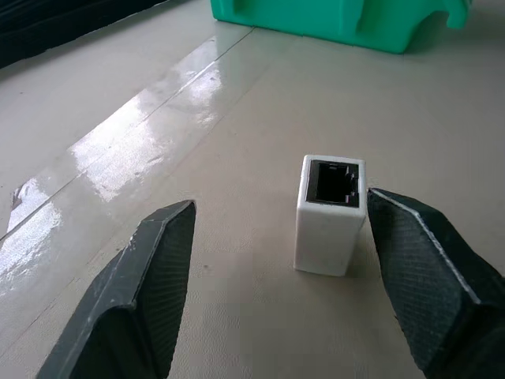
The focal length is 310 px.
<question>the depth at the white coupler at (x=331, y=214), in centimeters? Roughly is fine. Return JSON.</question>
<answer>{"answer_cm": 8}</answer>
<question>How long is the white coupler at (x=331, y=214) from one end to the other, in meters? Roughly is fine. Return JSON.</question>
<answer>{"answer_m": 0.04}</answer>
